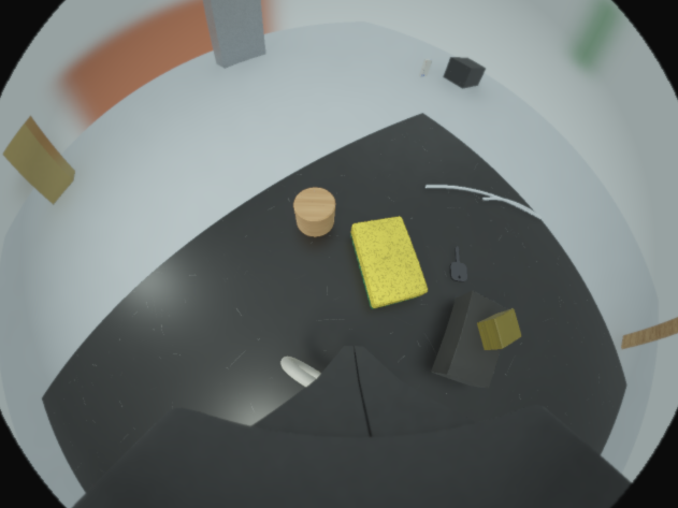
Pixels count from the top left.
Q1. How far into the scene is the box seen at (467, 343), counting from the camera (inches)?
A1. Approx. 7.7 inches

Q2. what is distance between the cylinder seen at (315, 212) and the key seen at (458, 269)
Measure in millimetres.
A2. Approx. 189 millimetres

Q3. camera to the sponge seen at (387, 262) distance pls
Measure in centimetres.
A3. Approx. 24.1 centimetres

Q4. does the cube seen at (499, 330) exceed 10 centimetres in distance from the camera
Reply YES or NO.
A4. YES

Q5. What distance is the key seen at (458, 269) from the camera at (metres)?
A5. Approx. 0.267 metres

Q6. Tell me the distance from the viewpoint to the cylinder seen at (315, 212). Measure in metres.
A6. Approx. 0.244 metres

